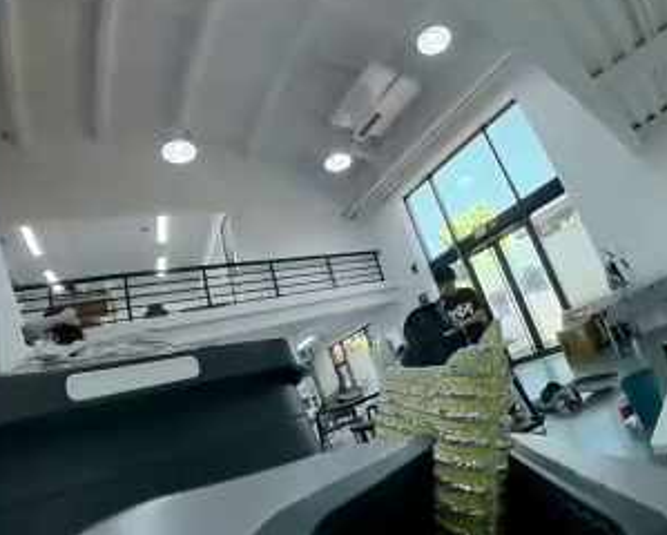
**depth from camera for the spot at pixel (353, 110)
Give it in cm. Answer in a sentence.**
Looking through the camera, the spot at pixel (353, 110) is about 533.9 cm away.

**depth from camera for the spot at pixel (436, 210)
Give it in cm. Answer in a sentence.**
Looking through the camera, the spot at pixel (436, 210) is about 612.6 cm away.

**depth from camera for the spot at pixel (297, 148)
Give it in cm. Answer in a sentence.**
Looking through the camera, the spot at pixel (297, 148) is about 638.7 cm away.

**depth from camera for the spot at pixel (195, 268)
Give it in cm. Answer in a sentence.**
Looking through the camera, the spot at pixel (195, 268) is about 585.3 cm away.

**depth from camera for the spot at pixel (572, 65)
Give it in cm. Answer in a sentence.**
Looking through the camera, the spot at pixel (572, 65) is about 177.9 cm away.

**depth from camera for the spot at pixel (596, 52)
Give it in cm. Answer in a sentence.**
Looking through the camera, the spot at pixel (596, 52) is about 178.9 cm away.

